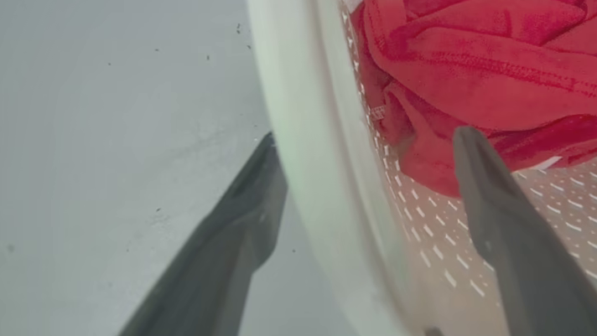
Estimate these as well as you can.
<question>55 cm: is the spot at pixel (x=435, y=169) farther than that from the camera? Format: JSON</question>
<answer>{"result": false}</answer>
<question>If you measured straight from the spot at pixel (x=435, y=169) to the spot at pixel (x=41, y=214) with a ruler, what would you get (centimeters)? A rough figure will do. Format: JSON</question>
<answer>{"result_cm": 25}</answer>
<question>What distance is the spot at pixel (x=28, y=37) from the camera at (centimeters)? A rough figure will do. Format: JSON</question>
<answer>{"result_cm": 26}</answer>
<question>From the camera, how far is the spot at pixel (x=41, y=214) (centimeters)? A rough figure will do. Format: JSON</question>
<answer>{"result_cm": 30}</answer>
<question>From the camera, how far is the spot at pixel (x=477, y=100) (centimeters)? A rough figure will do. Format: JSON</question>
<answer>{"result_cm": 20}</answer>
<question>Depth of the spot at pixel (x=48, y=53) from the viewer (centimeters)? A rough figure will do. Format: JSON</question>
<answer>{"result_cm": 26}</answer>
<question>Tell me the distance from the viewpoint to the spot at pixel (x=26, y=121). (Unit: centimeters) A rough figure will do. Format: JSON</question>
<answer>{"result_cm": 28}</answer>
